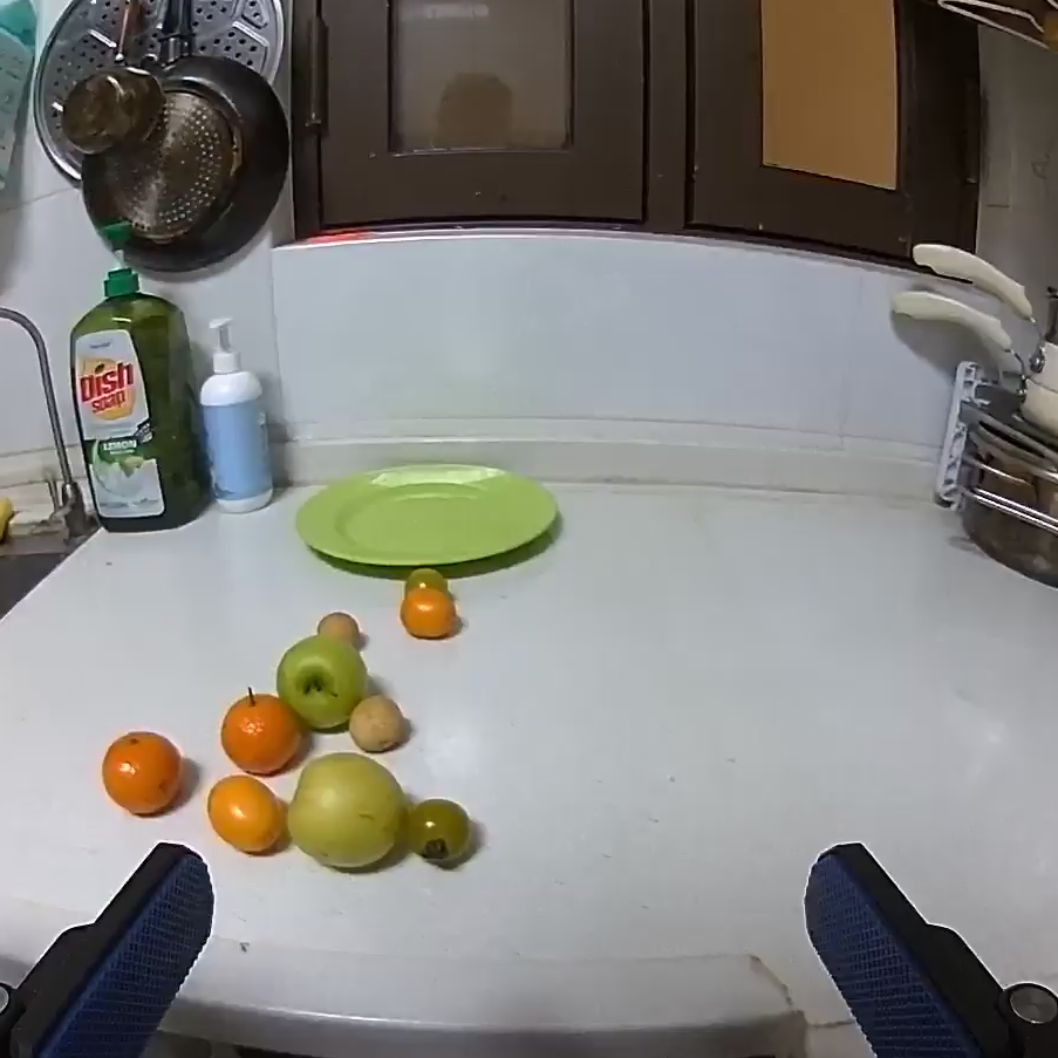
**Which object, the green bottle or the green apple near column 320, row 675, has the smaller real-world dimensions? Format: JSON**
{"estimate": "green apple"}

**relative to the green plate near column 397, row 517, is the green bottle left or right in the picture? Format: JSON**
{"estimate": "left"}

**in this photo, which way does the green bottle have to slide to end up at the green apple: right or left? Format: JSON**
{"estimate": "right"}

